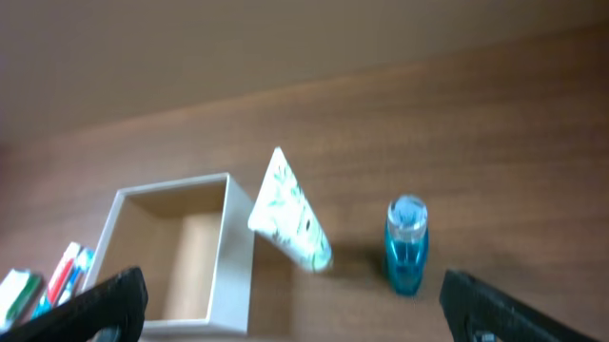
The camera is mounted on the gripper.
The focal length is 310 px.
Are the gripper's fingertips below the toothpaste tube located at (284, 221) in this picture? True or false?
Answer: True
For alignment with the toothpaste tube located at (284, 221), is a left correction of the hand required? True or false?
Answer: True
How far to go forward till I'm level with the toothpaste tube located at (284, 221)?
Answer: 16.7 cm
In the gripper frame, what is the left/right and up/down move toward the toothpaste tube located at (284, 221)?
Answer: Left by 1.7 cm / down by 9.1 cm
